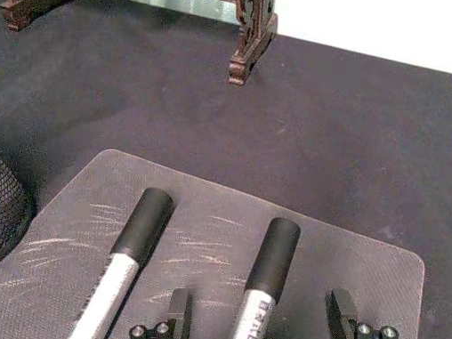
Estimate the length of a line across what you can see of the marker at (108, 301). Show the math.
Actual span ≈ 1.5 cm
Edges: (92, 293), (118, 307)
Apparent span = √((118 - 92)² + (307 - 293)²) = 30 px
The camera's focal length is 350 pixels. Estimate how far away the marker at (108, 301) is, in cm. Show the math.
Distance from the camera = focal length × actual span / apparent span = 350 × 1.5 / 30 = 17.5 cm
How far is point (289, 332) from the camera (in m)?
0.18
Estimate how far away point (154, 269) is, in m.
0.20
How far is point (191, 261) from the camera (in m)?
0.20
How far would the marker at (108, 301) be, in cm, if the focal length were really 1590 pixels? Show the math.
Distance from the camera = focal length × actual span / apparent span = 1590 × 1.5 / 30 = 79.5 cm
